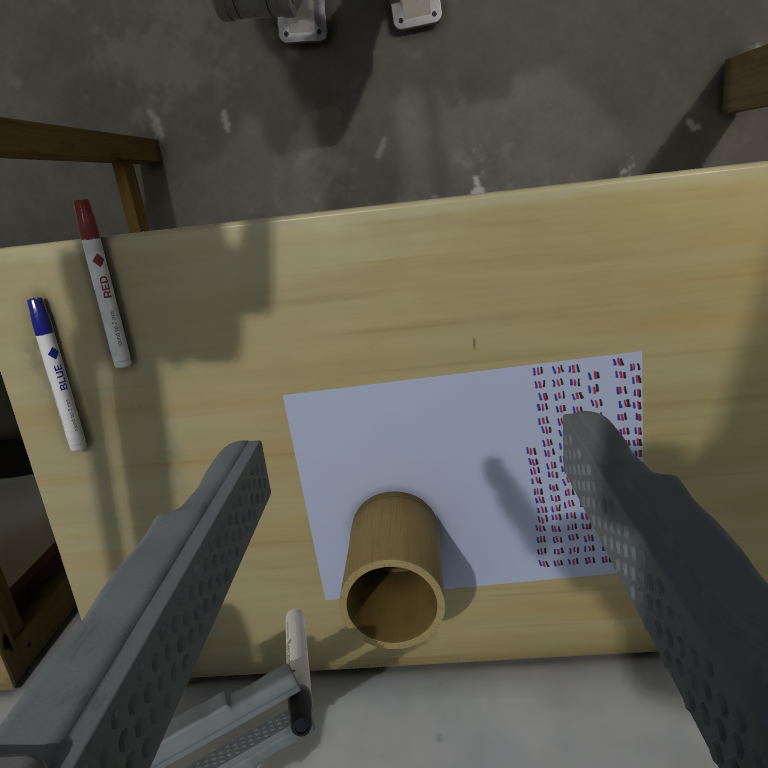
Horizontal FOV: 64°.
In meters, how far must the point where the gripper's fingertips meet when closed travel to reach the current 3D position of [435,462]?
0.37

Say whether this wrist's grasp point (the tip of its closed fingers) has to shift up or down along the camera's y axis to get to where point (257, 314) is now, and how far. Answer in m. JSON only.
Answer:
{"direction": "up", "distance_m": 0.076}

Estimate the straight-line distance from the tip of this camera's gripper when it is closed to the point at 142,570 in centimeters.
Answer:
7.7

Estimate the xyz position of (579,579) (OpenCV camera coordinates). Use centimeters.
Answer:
(18.1, 18.1, 56.2)

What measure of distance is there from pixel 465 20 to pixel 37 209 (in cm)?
89.6

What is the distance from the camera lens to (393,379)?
0.51 metres

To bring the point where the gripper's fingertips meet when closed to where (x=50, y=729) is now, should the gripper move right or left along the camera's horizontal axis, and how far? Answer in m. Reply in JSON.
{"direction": "left", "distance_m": 0.051}

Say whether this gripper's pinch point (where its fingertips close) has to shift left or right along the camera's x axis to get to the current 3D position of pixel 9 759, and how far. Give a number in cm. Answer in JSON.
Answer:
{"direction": "left", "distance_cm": 5.2}

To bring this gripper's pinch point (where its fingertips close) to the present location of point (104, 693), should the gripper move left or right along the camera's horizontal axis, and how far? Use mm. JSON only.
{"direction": "left", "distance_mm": 47}

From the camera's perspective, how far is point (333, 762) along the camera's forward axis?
518mm

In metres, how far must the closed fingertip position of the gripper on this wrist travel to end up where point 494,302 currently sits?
0.34

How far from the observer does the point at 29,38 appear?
1115 mm

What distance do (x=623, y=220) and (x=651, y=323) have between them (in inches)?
3.35

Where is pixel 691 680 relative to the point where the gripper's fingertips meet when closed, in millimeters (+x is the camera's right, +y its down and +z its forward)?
(36, 23, -79)

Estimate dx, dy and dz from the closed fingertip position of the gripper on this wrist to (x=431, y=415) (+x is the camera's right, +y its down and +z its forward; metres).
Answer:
(0.033, 0.007, 0.349)

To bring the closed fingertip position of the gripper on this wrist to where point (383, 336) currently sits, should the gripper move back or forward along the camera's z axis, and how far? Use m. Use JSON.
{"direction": "forward", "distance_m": 0.329}

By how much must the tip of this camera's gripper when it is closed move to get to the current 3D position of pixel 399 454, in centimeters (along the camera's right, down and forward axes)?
(0.6, 4.2, 36.2)

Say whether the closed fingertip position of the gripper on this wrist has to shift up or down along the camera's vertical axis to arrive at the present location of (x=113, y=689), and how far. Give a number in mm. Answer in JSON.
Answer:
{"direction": "down", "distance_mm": 24}

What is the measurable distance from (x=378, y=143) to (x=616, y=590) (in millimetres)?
898

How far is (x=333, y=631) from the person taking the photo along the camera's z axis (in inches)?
23.37
